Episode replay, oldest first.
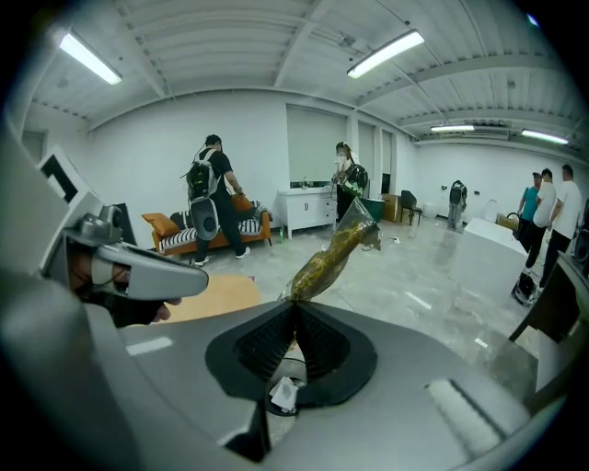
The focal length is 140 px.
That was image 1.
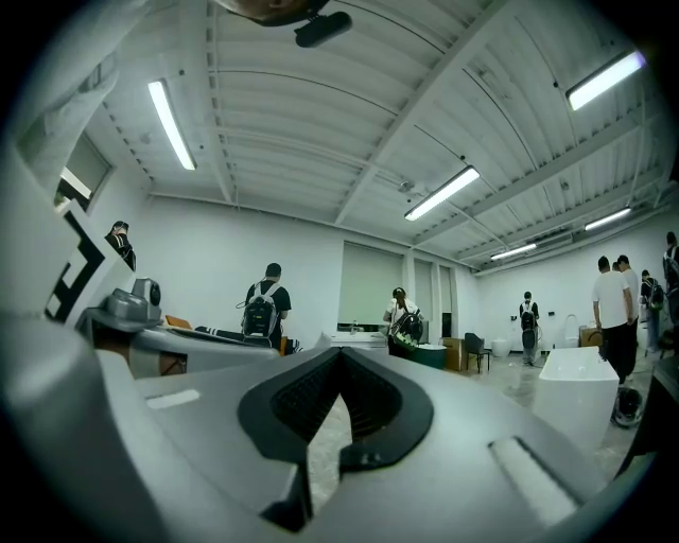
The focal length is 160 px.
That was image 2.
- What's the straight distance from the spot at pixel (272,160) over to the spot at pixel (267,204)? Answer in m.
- 0.85m
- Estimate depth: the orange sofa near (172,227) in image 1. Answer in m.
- 1.60m
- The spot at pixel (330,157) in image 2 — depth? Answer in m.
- 1.65m
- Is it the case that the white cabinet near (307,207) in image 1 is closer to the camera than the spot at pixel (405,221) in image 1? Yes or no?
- yes
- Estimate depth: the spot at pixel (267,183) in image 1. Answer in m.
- 2.34m
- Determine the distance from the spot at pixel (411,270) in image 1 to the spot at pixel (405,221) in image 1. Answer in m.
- 2.47m
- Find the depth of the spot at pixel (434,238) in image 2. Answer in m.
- 2.84m
